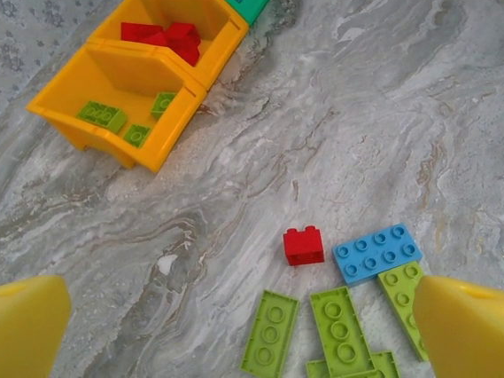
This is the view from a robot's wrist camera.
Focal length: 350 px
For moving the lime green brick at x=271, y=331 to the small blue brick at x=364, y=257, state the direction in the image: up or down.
up
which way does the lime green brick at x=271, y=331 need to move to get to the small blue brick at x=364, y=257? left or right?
right
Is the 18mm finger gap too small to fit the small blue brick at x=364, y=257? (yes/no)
yes
